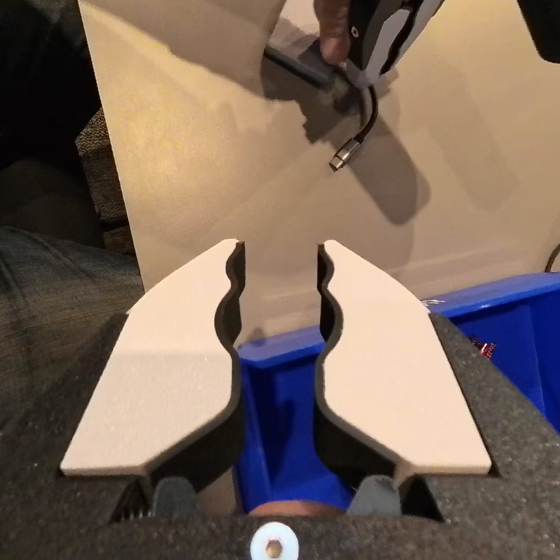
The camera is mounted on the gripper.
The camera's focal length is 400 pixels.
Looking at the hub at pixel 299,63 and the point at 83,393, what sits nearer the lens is the point at 83,393.
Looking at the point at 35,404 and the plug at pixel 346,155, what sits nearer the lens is the point at 35,404.
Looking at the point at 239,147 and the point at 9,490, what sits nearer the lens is the point at 9,490.
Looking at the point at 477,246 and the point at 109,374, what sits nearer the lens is the point at 109,374.
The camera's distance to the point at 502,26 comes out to 33.9 centimetres.
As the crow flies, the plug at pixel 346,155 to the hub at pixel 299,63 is 7.4 centimetres.
